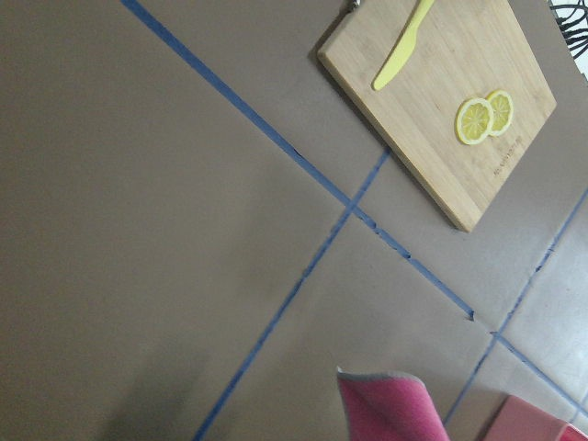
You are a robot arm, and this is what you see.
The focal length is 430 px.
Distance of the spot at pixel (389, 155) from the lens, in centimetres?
52.3 cm
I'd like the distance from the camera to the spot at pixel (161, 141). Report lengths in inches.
15.6 in
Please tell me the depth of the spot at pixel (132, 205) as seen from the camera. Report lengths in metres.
0.398 m
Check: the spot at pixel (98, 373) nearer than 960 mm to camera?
Yes
